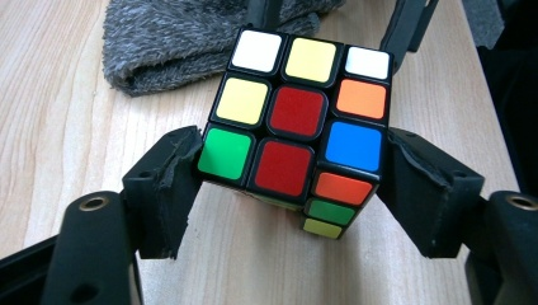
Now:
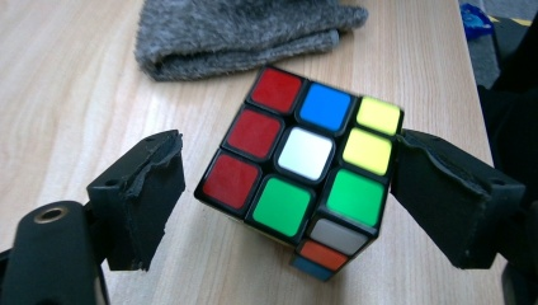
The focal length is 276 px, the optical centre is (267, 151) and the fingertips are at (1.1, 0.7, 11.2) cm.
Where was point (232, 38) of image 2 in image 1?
[202, 40]
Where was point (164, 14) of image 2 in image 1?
[125, 24]
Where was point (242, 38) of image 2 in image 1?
[213, 39]
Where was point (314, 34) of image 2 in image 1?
[291, 22]
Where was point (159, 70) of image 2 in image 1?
[132, 85]
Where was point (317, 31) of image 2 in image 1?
[295, 17]
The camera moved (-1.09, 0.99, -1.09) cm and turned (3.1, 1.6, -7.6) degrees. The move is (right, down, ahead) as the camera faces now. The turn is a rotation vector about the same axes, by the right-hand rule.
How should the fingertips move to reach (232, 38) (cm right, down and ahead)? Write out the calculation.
Same point in image 1: (202, 40)
Lens distortion: small
Corrected for the turn = (202, 40) rotated by (-3.1, -1.6, 7.6) degrees = (209, 48)
Disparity in x = 209 - 232 = -23 px
Pixels from centre = 209 - 267 = -58 px
Depth = (focal length × move right - pixels from centre × move ahead) / disparity = (276 × (-1.09) - (-58) × (-1.09)) / (-23) = (-300.84 - 63.22) / (-23) = -364.06 / (-23) = 15.8 cm
Right of the camera = (x - centre x) × depth / focal length = (232 - 267) × 15.8 / 276 = -2.0 cm
Down from the camera = (y - centre y) × depth / focal length = (38 - 151) × 15.8 / 276 = -6.5 cm
From the fingertips = (right, down, depth) - fingertips = (-2.0, -6.5, 15.8) - (1.1, 0.7, 11.2) = (-3.1, -7.2, 4.6) cm
Between the fingers? no
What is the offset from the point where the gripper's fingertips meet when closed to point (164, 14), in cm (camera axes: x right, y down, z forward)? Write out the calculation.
Same point in image 1: (125, 24)
Lens distortion: small
Corrected for the turn = (125, 24) rotated by (-3.1, -1.6, 7.6) degrees = (136, 22)
Disparity in x = 136 - 164 = -28 px
Pixels from centre = 136 - 267 = -131 px
Depth = (focal length × move right - pixels from centre × move ahead) / disparity = (276 × (-1.09) - (-131) × (-1.09)) / (-28) = (-300.84 - 142.79) / (-28) = -443.63 / (-28) = 15.8 cm
Right of the camera = (x - centre x) × depth / focal length = (164 - 267) × 15.8 / 276 = -5.9 cm
Down from the camera = (y - centre y) × depth / focal length = (14 - 151) × 15.8 / 276 = -7.8 cm
From the fingertips = (right, down, depth) - fingertips = (-5.9, -7.8, 15.8) - (1.1, 0.7, 11.2) = (-7.0, -8.5, 4.6) cm
Between the fingers? no
